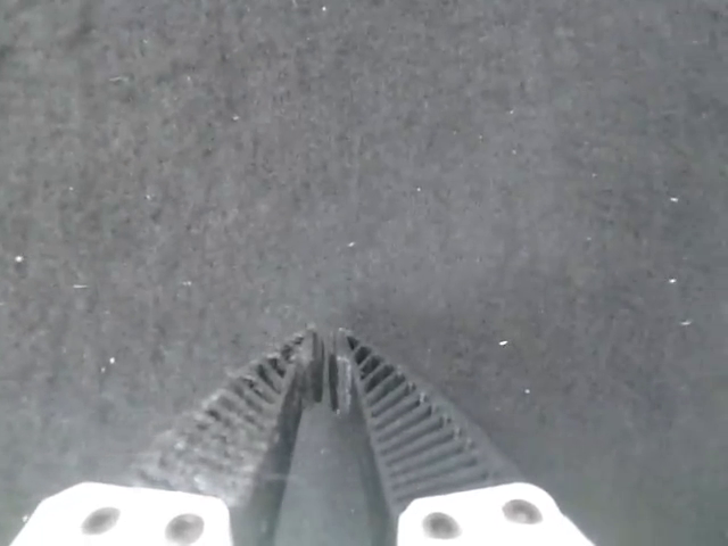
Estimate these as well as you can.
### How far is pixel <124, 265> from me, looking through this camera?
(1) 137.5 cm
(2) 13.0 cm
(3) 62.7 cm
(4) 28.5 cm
(2)

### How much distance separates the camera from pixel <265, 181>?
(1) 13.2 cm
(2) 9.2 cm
(1)

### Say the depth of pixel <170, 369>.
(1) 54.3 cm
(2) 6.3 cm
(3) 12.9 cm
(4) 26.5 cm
(3)

